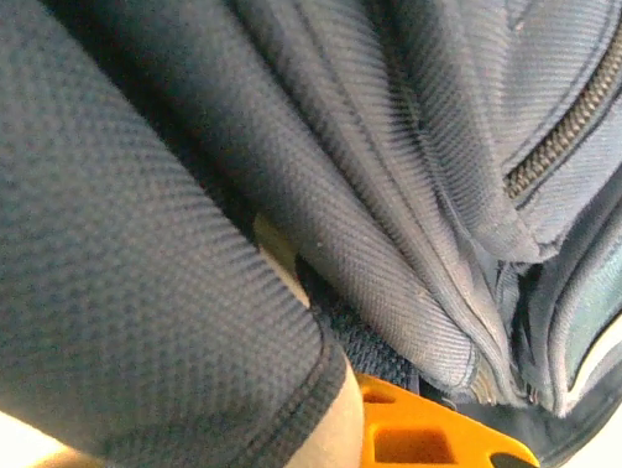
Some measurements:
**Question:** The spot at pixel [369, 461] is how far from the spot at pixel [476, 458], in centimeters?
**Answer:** About 1.4 centimeters.

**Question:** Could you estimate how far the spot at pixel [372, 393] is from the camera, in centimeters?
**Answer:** About 8.3 centimeters.

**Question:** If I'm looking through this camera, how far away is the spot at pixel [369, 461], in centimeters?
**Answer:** About 6.4 centimeters.

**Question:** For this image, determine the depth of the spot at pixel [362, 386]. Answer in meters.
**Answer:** About 0.084 meters.

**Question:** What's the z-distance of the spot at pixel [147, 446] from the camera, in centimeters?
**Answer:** About 5.4 centimeters.

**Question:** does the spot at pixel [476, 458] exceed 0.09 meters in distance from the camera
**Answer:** No.

